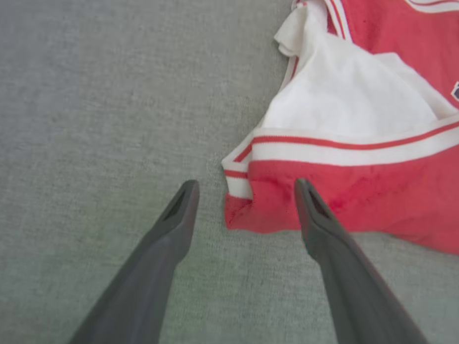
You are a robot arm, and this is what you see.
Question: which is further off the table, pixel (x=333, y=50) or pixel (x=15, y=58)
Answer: pixel (x=333, y=50)

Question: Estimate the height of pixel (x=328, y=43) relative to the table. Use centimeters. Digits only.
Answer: 2.2

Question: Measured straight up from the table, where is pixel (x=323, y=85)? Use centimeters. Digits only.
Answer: 1.9

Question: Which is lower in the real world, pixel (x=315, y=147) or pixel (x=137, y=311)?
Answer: pixel (x=315, y=147)

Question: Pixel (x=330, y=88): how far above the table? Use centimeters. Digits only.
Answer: 1.9

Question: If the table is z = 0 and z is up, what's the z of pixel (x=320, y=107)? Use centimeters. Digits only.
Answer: 1.7

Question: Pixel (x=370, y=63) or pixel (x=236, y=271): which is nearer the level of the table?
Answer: pixel (x=236, y=271)

